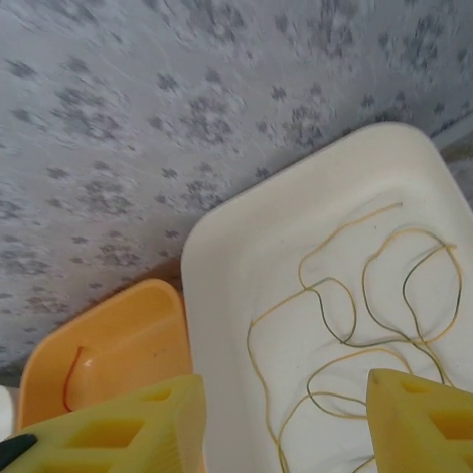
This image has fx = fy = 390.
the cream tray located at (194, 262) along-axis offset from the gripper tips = 0.27 metres
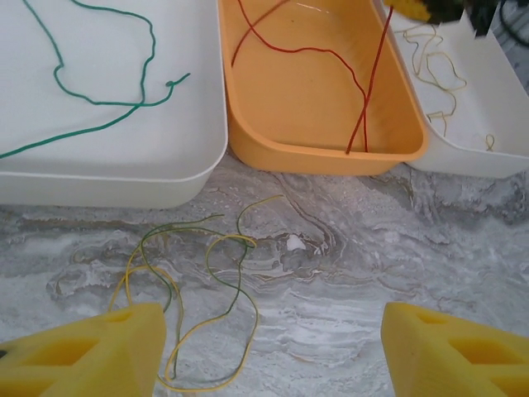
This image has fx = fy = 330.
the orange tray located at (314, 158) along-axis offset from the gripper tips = 0.25 metres
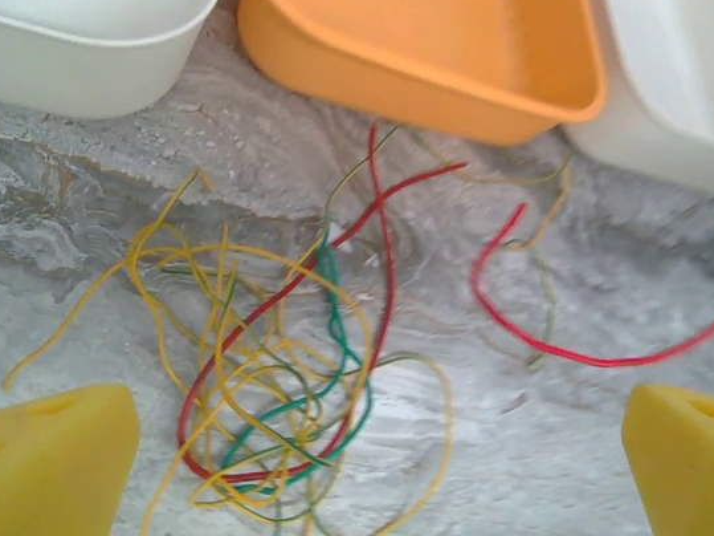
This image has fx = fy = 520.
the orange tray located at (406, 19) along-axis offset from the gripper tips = 0.33 metres
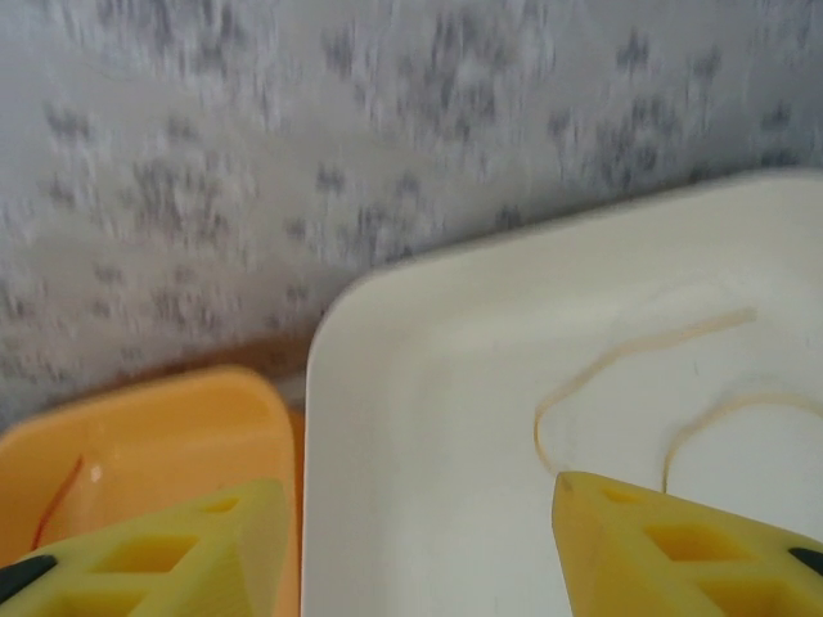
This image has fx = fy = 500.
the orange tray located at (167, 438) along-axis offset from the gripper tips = 0.20 metres
